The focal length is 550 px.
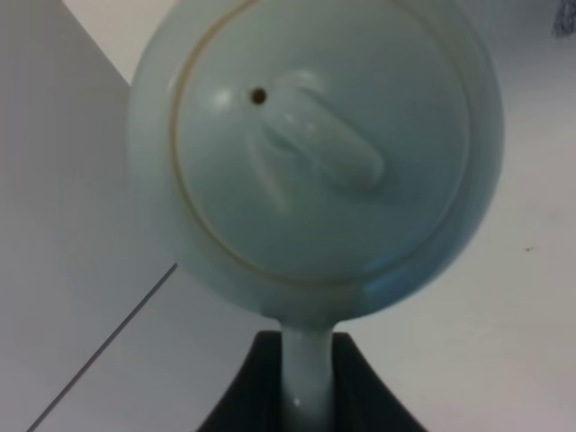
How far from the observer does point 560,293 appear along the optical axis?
8.50 inches

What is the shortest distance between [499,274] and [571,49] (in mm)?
97

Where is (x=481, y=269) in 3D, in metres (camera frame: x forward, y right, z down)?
(0.226, 0.080, 0.023)

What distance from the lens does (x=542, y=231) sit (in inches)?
7.83

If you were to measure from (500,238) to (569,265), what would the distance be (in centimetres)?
2.6

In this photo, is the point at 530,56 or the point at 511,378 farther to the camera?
the point at 511,378

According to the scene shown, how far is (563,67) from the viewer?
0.529 ft

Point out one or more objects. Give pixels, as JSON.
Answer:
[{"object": "blue porcelain teapot", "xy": [315, 153]}]

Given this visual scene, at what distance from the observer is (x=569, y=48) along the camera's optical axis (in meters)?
0.158

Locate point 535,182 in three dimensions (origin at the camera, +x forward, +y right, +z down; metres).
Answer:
(0.188, 0.085, -0.011)

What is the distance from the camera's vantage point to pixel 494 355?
0.847ft

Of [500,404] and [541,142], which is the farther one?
[500,404]

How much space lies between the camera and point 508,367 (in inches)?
10.15

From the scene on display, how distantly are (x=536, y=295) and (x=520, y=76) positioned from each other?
96 millimetres

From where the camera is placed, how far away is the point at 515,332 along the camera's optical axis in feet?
0.794

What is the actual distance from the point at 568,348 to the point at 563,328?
1.2 centimetres

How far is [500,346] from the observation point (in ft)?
0.826

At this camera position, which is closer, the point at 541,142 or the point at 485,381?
the point at 541,142
